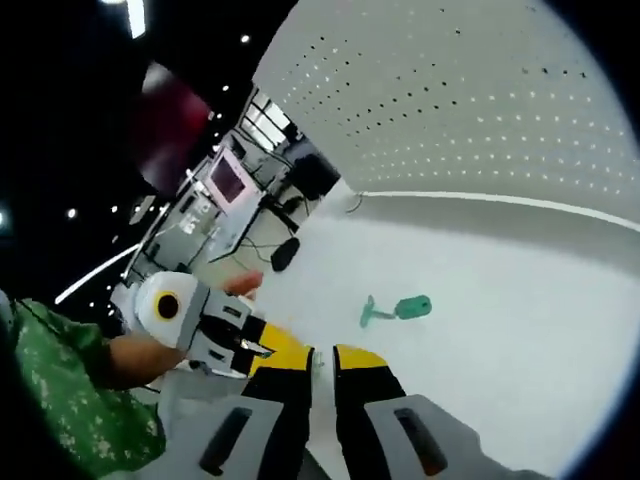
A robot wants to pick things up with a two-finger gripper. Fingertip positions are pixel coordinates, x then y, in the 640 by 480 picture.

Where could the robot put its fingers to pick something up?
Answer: [[362, 304], [379, 324]]

